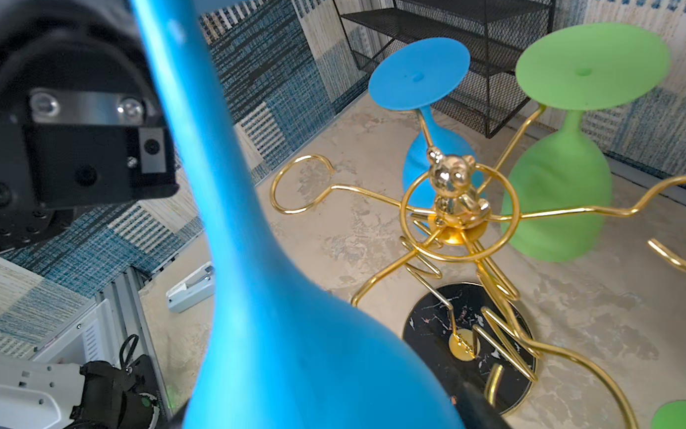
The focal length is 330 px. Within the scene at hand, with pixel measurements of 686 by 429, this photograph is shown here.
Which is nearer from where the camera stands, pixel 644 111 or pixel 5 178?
pixel 5 178

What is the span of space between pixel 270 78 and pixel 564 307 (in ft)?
2.081

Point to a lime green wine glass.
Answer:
(557, 194)

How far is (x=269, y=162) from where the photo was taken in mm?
802

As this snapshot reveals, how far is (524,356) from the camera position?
385mm

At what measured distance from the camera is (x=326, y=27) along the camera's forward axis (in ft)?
2.354

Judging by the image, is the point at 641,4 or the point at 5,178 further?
the point at 641,4

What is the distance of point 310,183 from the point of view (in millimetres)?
680

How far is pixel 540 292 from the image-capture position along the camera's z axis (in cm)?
43.4

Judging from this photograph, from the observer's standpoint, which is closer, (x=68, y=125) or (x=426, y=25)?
(x=68, y=125)

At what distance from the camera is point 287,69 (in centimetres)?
71.4

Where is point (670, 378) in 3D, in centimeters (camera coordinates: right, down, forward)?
(34.1, 16.0, 35.1)

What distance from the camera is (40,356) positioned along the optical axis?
65.9cm

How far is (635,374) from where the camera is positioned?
361mm

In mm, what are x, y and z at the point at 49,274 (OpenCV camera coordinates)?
(-566, 109, 634)

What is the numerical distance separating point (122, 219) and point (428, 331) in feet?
2.022

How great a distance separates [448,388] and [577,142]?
27.8cm

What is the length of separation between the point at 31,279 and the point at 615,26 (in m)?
0.888
